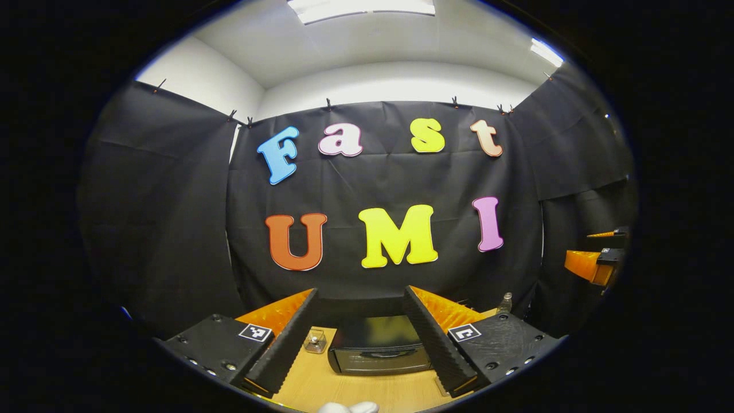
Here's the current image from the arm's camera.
Are the camera and the point at column 309, row 272 separated by more than 50 inches? Answer yes or no.
no
If you measured from the camera, would the point at column 328, row 176 or the point at column 449, row 281 be closer? Answer in a sentence.
Weighing the point at column 328, row 176 against the point at column 449, row 281 for camera distance, the nearer is the point at column 449, row 281.
i need the depth for the point at column 374, row 182
Answer in a sentence.
In camera coordinates, the point at column 374, row 182 has a depth of 33.3 inches.
For this image, determine the depth of the point at column 288, row 233. Answer in a sentence.
From where the picture was taken, the point at column 288, row 233 is about 31.5 inches away.
